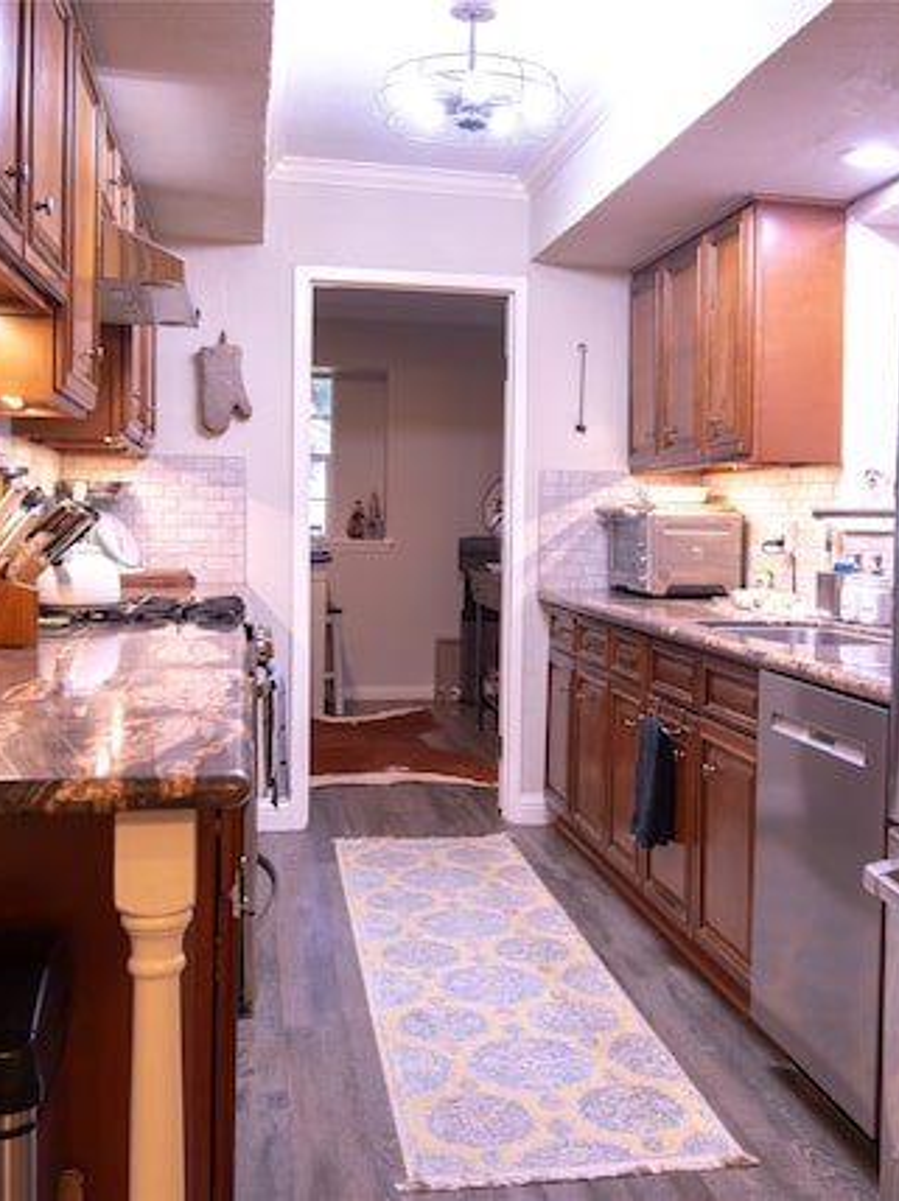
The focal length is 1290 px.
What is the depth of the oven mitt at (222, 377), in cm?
476.2
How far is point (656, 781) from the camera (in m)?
3.518
